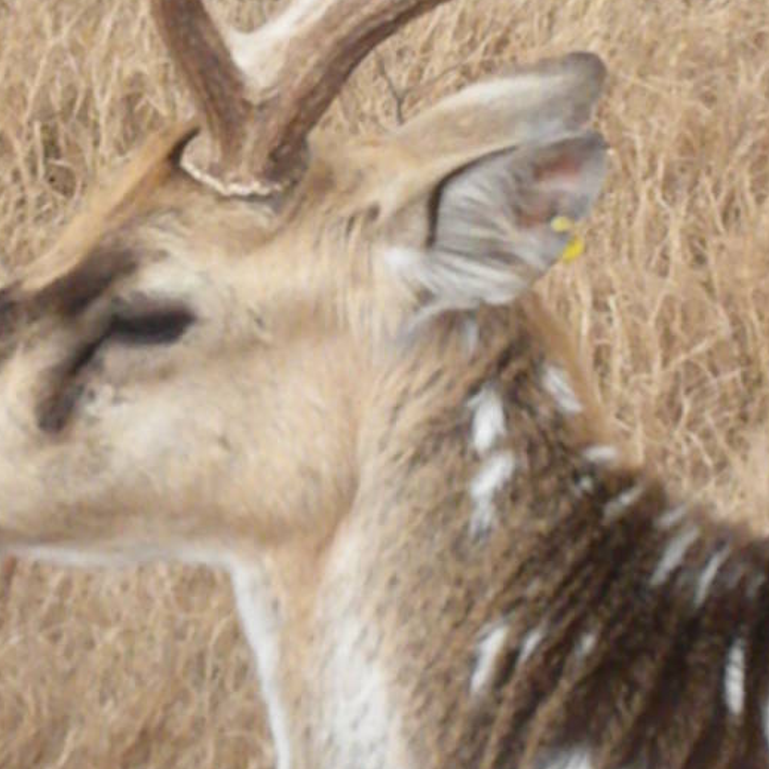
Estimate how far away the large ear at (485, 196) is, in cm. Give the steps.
Endpoints: (499, 75), (498, 305)
Physical size: about 12.0 cm
Apparent size = sqrt((499 - 498)^2 + (305 - 75)^2) = 230 px
Focal length: about 8130 px
Distance from the camera = focal length * physical size / apparent size = 8130 * 12.0 / 230 = 424.2 cm
